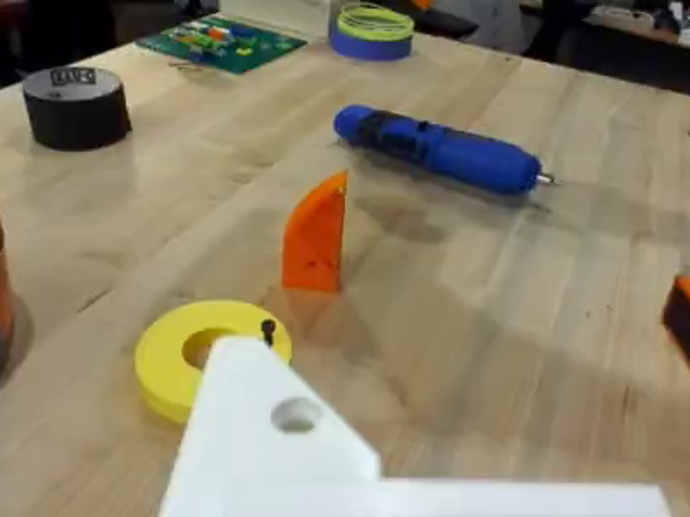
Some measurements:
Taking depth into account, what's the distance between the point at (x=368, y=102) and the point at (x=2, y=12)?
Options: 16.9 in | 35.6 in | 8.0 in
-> 35.6 in
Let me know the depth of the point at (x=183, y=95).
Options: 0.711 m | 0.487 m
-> 0.711 m
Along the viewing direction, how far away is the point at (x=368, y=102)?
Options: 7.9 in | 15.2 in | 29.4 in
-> 29.4 in
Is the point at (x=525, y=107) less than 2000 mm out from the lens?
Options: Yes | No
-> Yes
